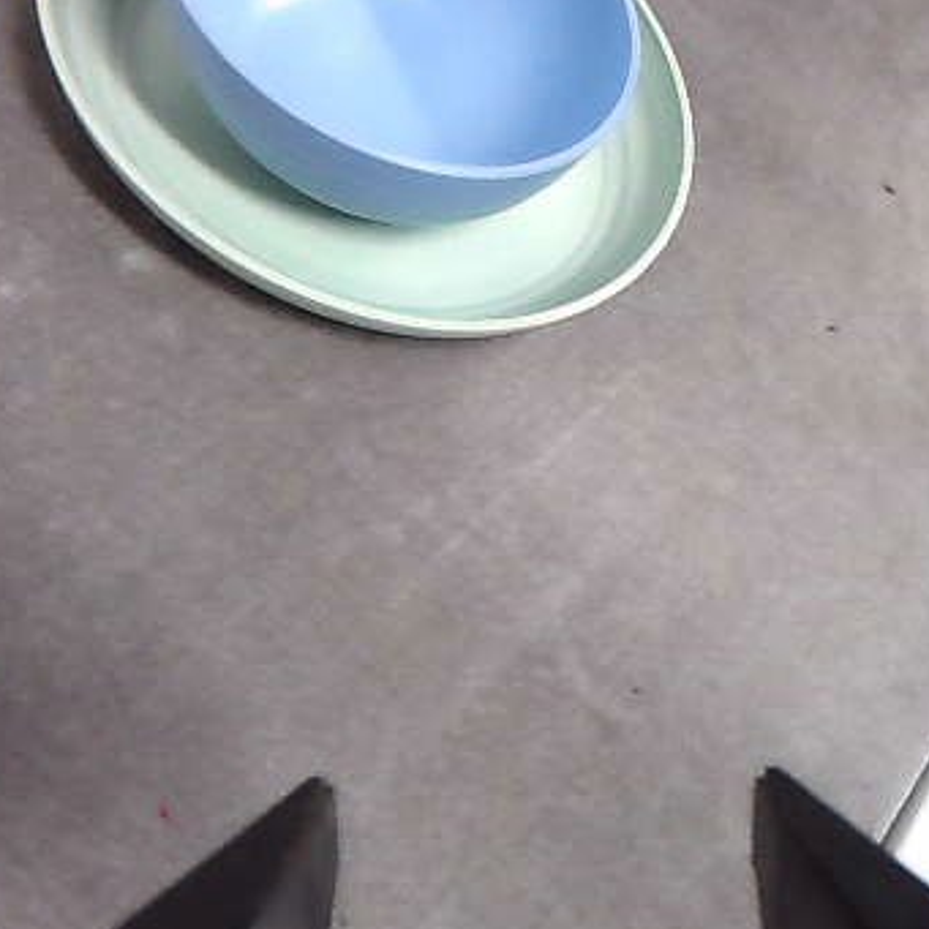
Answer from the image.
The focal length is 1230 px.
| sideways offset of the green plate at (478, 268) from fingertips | left by 23 mm |
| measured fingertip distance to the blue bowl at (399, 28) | 339 mm |
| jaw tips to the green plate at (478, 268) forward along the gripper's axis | 275 mm |
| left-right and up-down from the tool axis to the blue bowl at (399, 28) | left by 49 mm, then up by 78 mm |
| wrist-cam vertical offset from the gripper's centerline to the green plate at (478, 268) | up by 9 mm |
